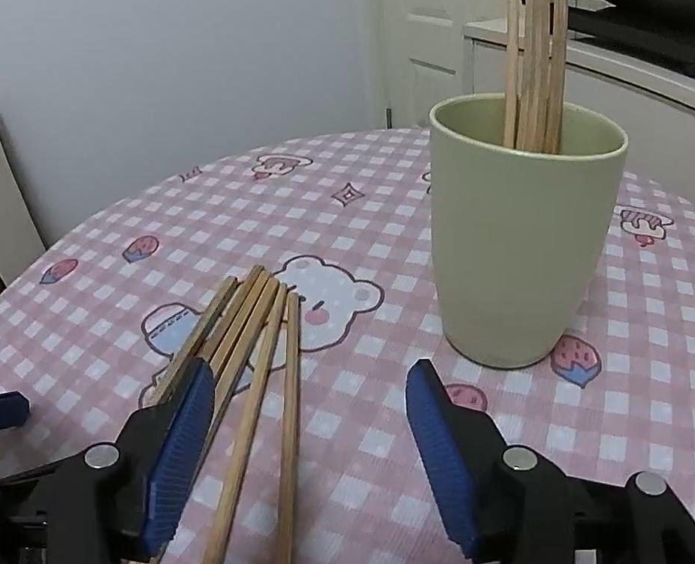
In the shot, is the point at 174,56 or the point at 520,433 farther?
the point at 174,56

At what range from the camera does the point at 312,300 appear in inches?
9.65

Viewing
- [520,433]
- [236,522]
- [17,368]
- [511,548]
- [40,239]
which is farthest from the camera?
[40,239]

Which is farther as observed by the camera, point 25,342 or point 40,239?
point 40,239

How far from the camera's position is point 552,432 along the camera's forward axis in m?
0.170

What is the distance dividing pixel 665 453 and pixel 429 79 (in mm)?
1462

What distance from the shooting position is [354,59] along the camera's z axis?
158.3 cm

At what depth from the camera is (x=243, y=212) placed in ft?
1.063

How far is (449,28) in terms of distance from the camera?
1213 millimetres

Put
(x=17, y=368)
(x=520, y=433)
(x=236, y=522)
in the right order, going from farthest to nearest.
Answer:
(x=17, y=368) → (x=520, y=433) → (x=236, y=522)

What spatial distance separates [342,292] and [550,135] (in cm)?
13.3

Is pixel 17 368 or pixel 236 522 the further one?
pixel 17 368

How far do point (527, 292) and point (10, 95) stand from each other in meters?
1.550

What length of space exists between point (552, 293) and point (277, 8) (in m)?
1.537

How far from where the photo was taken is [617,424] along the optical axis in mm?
166

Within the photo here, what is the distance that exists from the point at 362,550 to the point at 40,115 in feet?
5.062

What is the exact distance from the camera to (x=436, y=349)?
0.212 m

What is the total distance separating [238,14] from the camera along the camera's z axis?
51.62 inches

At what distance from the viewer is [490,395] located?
18.9cm

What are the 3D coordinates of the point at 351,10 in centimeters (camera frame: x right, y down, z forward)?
(3.0, -96.8, 146.2)

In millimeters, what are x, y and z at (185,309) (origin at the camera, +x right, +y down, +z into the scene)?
(-89, 16, 246)

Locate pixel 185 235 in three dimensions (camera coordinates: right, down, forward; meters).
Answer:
(-0.112, -0.032, 0.306)
